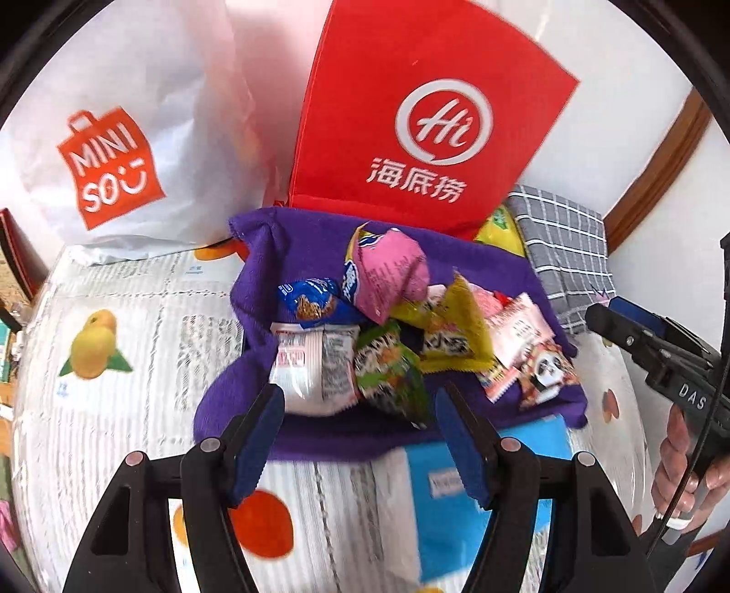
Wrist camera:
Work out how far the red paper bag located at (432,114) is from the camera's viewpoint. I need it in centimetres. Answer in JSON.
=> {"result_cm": 17.6}
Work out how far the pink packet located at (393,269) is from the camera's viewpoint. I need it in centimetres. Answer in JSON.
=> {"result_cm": 20.1}
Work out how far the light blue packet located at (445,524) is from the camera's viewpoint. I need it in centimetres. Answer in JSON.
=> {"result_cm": 11.7}
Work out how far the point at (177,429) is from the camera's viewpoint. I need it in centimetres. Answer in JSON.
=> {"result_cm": 15.2}
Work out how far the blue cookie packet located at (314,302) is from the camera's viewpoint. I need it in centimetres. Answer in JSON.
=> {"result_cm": 21.8}
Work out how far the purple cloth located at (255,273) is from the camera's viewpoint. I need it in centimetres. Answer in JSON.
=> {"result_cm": 19.9}
